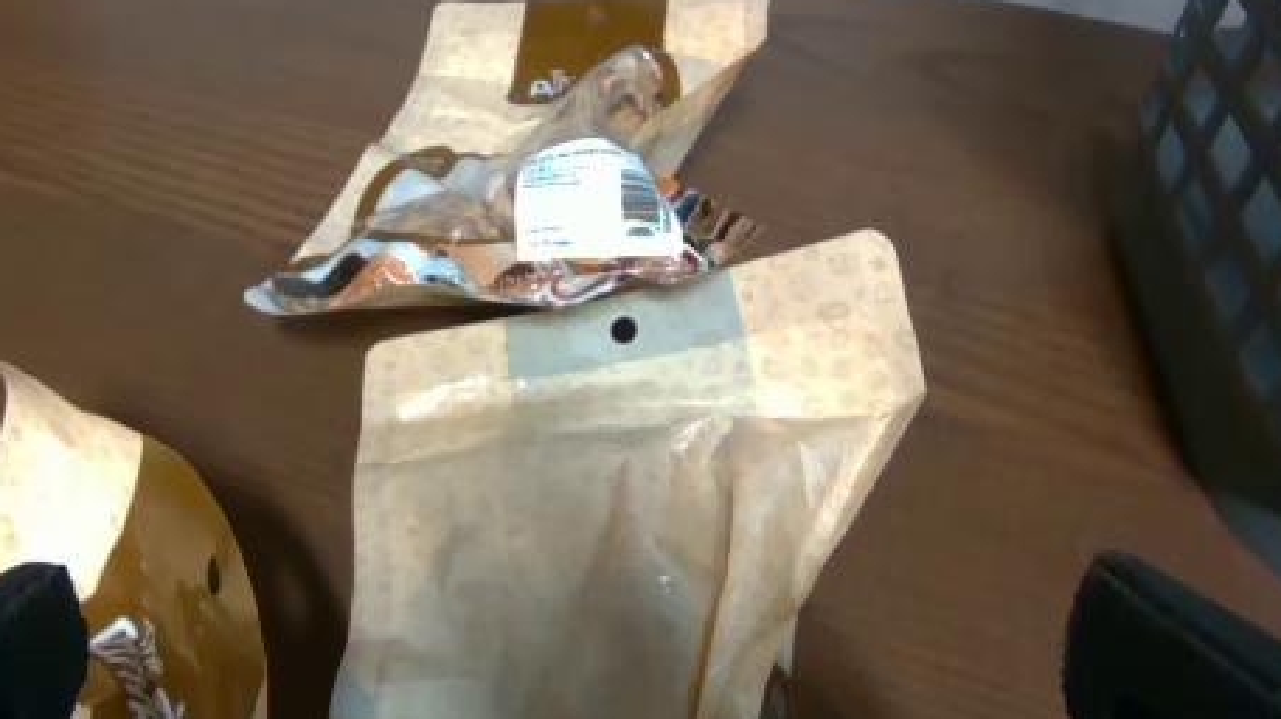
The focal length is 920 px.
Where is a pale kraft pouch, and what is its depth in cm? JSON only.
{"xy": [611, 487], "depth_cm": 20.8}
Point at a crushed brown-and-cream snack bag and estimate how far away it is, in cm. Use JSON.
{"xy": [88, 501], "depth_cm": 20.6}
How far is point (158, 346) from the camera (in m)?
0.287
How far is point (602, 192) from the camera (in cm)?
27.7
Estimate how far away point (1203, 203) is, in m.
0.287
